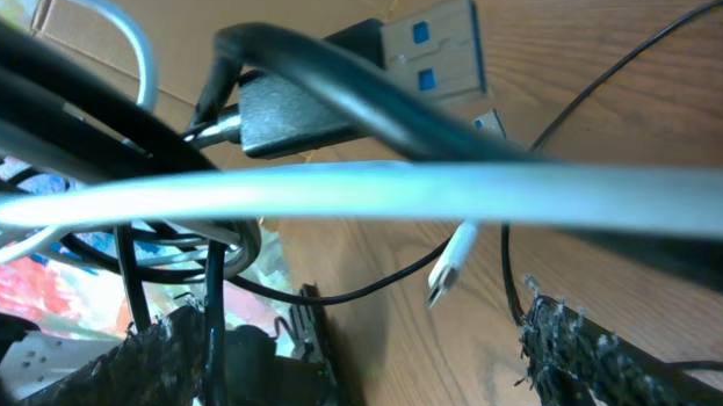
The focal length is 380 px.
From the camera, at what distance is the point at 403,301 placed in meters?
0.44

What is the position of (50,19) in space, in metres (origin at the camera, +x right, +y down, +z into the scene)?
(-0.586, -0.347, 0.687)

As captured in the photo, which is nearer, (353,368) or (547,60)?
(547,60)

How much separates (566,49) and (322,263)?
474 millimetres

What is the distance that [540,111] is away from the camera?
0.37 meters

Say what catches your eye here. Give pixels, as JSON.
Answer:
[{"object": "white cord", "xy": [333, 190]}, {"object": "blue-tongued plug", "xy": [433, 44]}]

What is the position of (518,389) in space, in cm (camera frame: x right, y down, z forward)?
(11.7, 14.0, 28.4)

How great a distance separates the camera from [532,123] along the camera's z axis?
1.223 ft

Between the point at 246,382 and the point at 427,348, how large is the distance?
0.19 meters

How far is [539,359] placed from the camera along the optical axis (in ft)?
0.28

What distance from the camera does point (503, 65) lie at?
0.44 meters

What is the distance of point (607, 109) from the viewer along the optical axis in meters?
0.31

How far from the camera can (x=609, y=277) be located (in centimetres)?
26.0

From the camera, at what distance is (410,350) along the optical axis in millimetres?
395

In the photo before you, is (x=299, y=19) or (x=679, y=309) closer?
(x=679, y=309)

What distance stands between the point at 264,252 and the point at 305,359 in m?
0.54

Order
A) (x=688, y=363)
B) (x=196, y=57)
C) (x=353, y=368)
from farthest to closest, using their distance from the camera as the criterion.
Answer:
(x=196, y=57) → (x=353, y=368) → (x=688, y=363)

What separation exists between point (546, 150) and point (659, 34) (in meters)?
0.12
